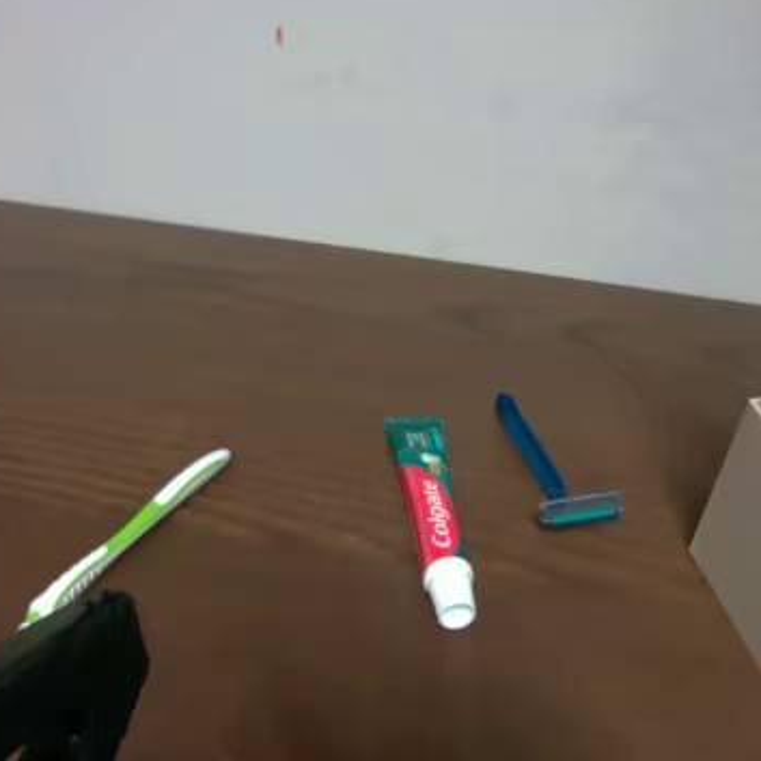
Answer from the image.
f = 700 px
lateral correction for the toothbrush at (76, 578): Left by 15.9 centimetres.
tool tip to the toothbrush along axis: 15.1 centimetres.
